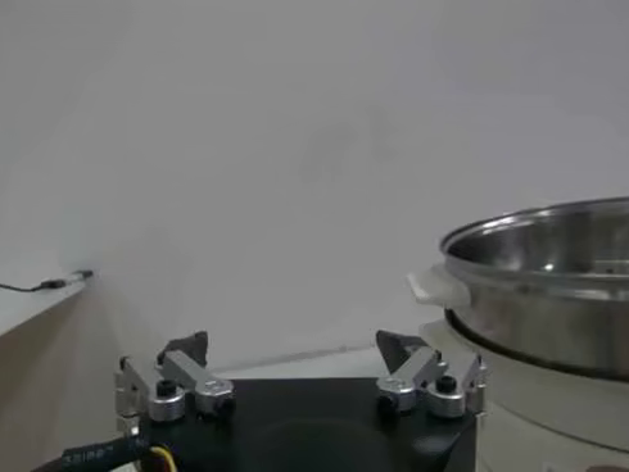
Depth reading at the white handle, in cm? Use a full sentence. Answer: The white handle appears at a camera distance of 37.3 cm.
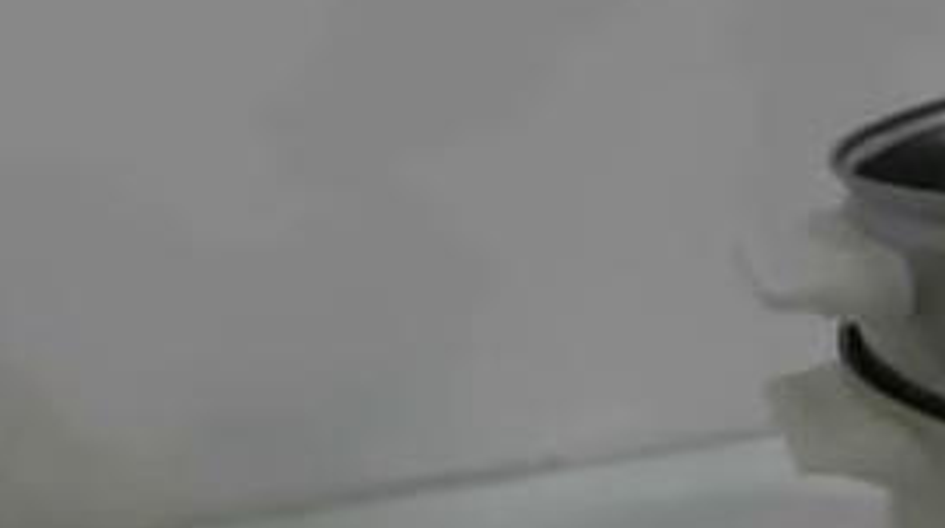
Depth reading at the white handle at pixel [820, 270], in cm? Use a full sentence. Answer: The white handle at pixel [820, 270] appears at a camera distance of 37.4 cm.
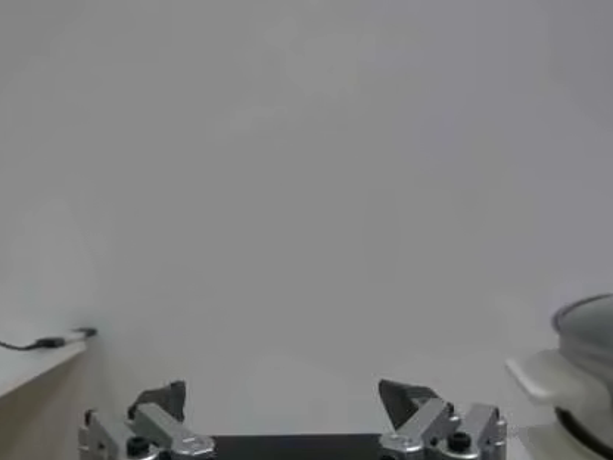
Depth reading at the white handle, in cm? Use a full sentence. Answer: The white handle appears at a camera distance of 32.3 cm.
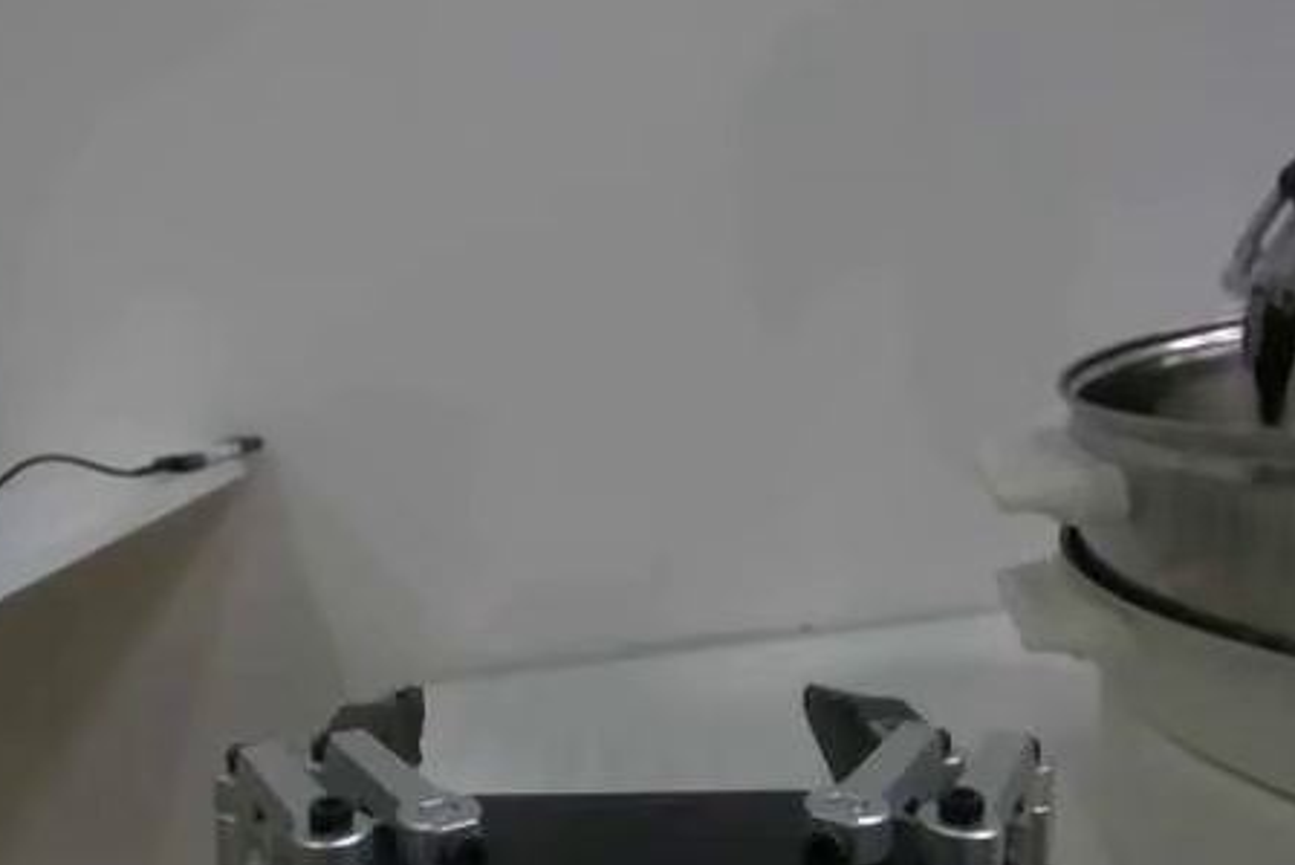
Depth reading at the white handle at pixel [1042, 475], in cm? Use a full sentence. Answer: The white handle at pixel [1042, 475] appears at a camera distance of 36.9 cm.
